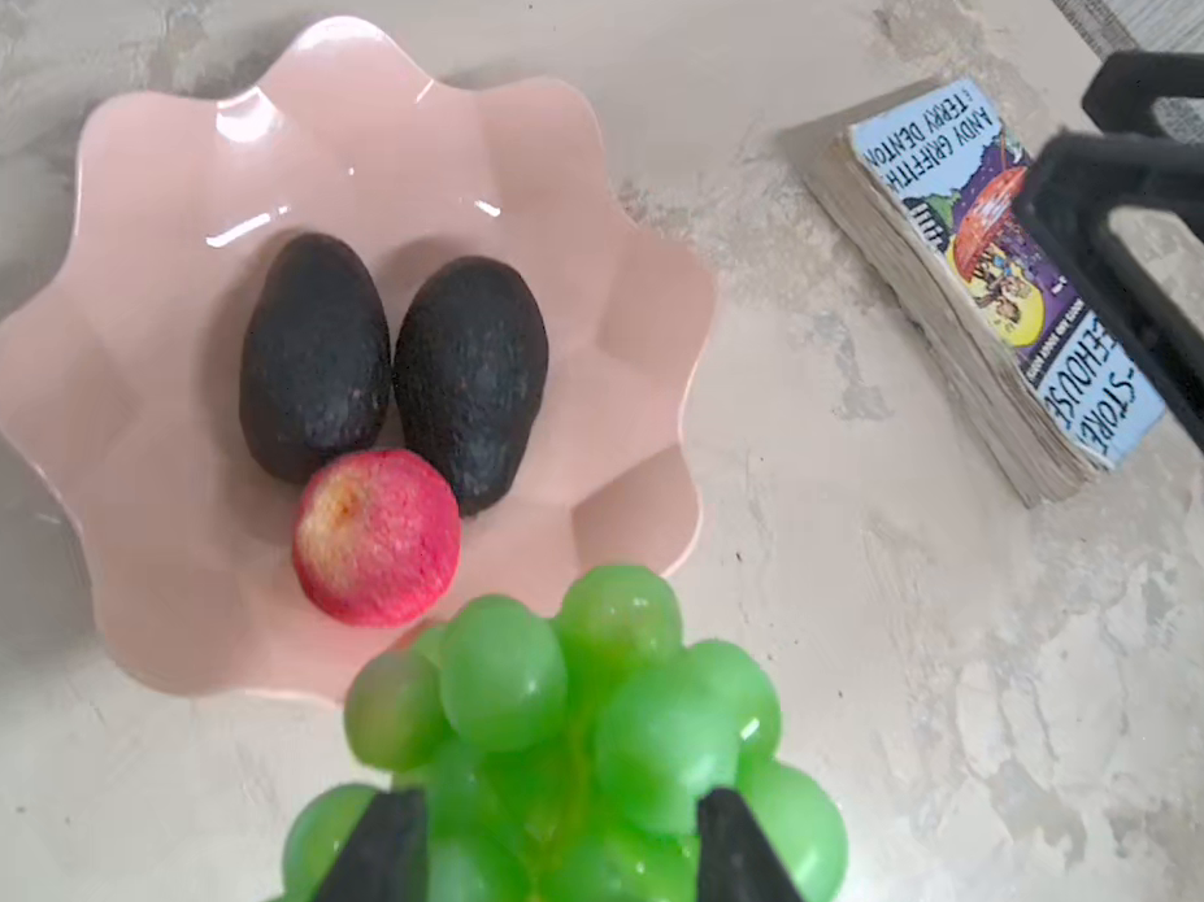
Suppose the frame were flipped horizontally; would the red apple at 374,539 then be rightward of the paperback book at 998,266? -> yes
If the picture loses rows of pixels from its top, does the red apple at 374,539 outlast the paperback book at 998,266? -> yes
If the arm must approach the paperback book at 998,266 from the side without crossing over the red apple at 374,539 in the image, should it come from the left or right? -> right
